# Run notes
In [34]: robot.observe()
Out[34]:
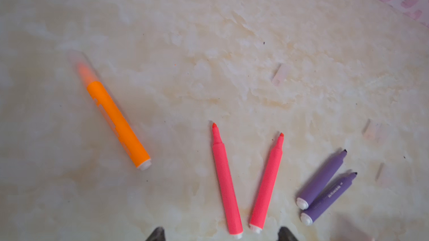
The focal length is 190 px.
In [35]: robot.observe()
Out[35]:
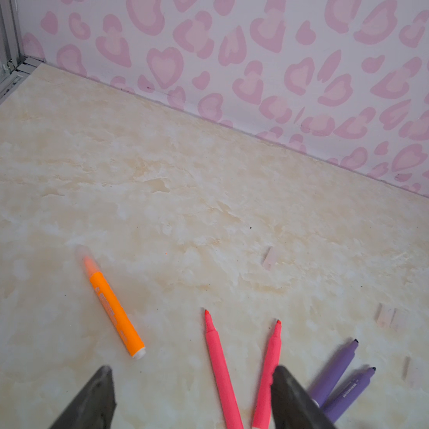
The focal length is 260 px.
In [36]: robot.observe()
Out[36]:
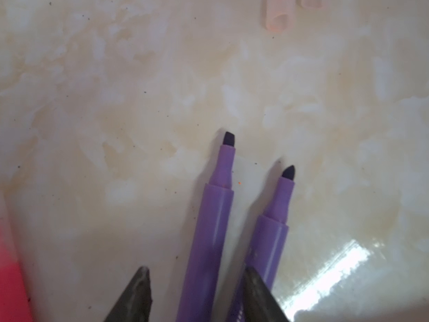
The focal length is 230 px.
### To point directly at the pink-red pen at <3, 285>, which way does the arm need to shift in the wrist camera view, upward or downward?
Down.

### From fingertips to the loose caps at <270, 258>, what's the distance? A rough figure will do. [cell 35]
Around 326mm.

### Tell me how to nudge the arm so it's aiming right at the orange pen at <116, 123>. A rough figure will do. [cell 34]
Left by 101mm, up by 6mm.

